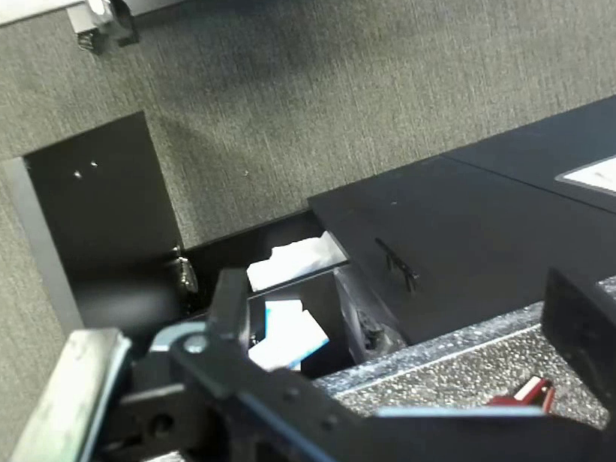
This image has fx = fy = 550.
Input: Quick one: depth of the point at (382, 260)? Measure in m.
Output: Maybe 0.776 m.
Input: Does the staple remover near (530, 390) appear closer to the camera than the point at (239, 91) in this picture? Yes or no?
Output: yes
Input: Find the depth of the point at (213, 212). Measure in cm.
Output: Depth: 131.5 cm.
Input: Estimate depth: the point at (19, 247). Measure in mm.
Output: Looks like 1283 mm.
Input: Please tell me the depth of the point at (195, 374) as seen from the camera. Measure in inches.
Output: Depth: 4.1 in.
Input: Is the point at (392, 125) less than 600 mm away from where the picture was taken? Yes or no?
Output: no
